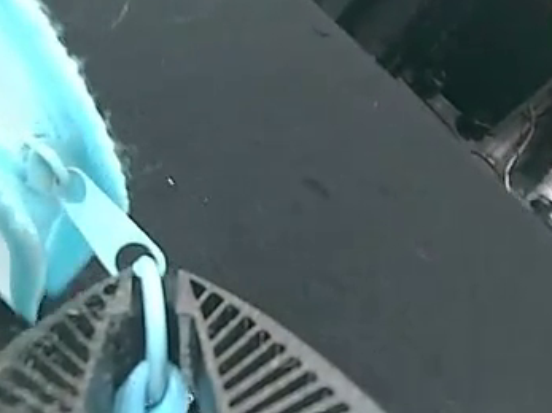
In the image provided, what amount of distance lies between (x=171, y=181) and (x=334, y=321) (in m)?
0.106

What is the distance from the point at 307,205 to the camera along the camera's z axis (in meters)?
0.392

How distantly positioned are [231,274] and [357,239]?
83 mm

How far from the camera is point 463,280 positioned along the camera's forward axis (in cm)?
41.9

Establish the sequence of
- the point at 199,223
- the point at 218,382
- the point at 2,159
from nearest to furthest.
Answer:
the point at 218,382
the point at 2,159
the point at 199,223

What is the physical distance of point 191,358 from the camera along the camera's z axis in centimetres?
11.7

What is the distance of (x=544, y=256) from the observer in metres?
0.463

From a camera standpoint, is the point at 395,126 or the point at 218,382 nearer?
the point at 218,382

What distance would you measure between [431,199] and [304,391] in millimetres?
352

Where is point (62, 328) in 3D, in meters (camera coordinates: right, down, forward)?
(-0.032, 0.019, 0.108)

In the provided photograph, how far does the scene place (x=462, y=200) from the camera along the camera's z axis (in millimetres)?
453

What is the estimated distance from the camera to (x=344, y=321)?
0.366 meters

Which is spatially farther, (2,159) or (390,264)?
(390,264)

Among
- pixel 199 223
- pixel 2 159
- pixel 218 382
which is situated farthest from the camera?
pixel 199 223

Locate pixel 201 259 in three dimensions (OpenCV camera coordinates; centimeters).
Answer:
(-3.6, 2.5, 34.3)

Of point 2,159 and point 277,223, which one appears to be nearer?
point 2,159

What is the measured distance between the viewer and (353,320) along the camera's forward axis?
0.369 m

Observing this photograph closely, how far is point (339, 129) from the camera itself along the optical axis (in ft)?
1.423

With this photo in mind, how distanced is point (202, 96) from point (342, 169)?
0.091m

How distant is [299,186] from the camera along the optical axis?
39.6 cm

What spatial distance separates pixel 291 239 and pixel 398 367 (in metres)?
0.081

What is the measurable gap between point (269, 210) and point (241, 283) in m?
0.048

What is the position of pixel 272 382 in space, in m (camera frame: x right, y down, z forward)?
(-0.001, 0.024, 0.102)
